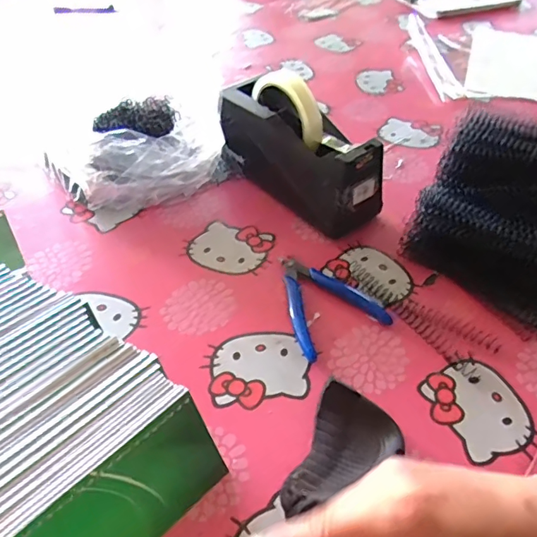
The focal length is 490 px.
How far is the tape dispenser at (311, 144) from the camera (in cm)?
52.8
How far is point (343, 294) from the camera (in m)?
0.45
